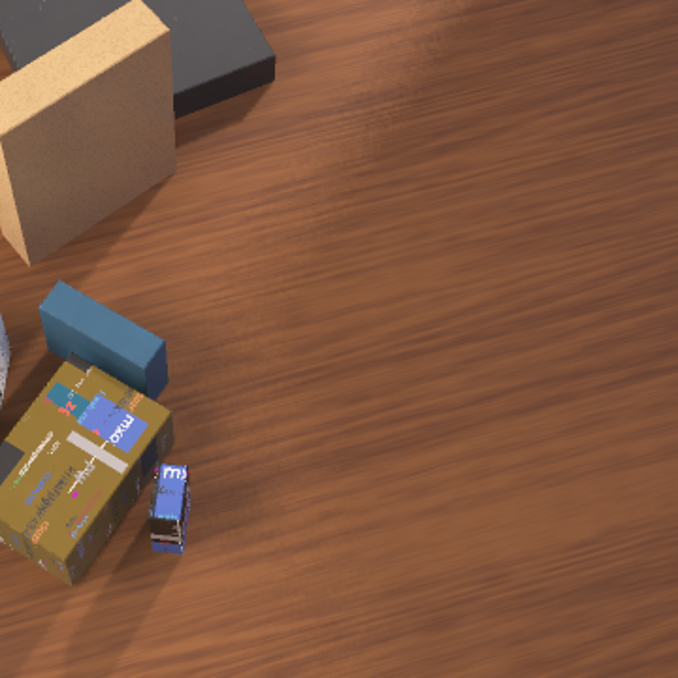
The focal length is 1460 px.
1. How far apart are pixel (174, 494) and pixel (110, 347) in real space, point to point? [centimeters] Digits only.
9.1
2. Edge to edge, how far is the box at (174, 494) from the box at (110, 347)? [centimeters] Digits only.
5.4
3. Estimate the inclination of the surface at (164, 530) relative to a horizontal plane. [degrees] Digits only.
90
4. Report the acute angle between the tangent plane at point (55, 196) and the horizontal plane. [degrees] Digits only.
90
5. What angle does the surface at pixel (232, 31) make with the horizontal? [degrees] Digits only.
0
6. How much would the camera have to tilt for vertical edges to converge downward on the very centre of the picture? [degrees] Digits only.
27
